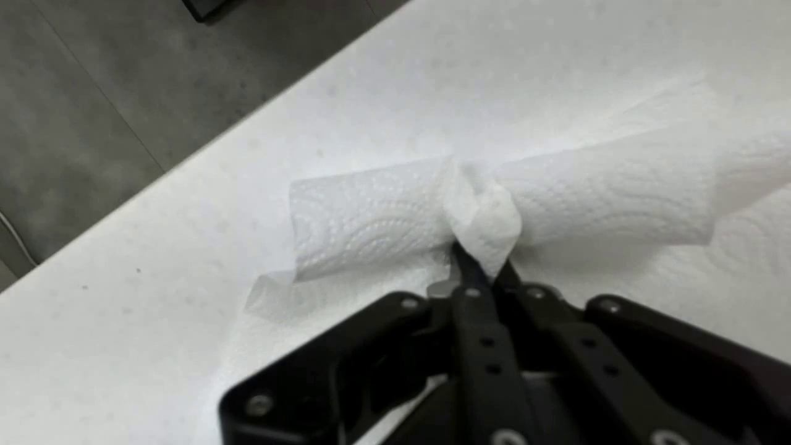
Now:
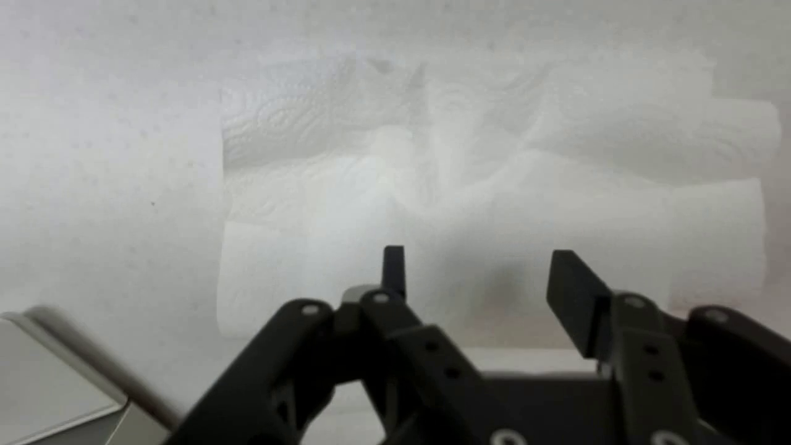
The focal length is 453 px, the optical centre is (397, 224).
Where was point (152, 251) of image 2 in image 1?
out of view
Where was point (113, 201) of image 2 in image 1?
out of view
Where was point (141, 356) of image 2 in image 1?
out of view
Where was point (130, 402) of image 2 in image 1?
out of view
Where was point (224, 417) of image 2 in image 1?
on the gripper
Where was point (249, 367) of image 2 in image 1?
on the gripper
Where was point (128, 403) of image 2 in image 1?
out of view
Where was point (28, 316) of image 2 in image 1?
out of view
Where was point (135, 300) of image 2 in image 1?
out of view
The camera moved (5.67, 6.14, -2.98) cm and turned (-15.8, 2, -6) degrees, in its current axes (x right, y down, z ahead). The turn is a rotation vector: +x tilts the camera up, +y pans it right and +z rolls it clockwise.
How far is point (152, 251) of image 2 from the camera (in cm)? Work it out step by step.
In image 1: out of view, so can't triangulate
Depth ≈ 27.2 cm
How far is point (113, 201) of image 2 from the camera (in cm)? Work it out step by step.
In image 1: out of view, so can't triangulate
Depth ≈ 25.6 cm
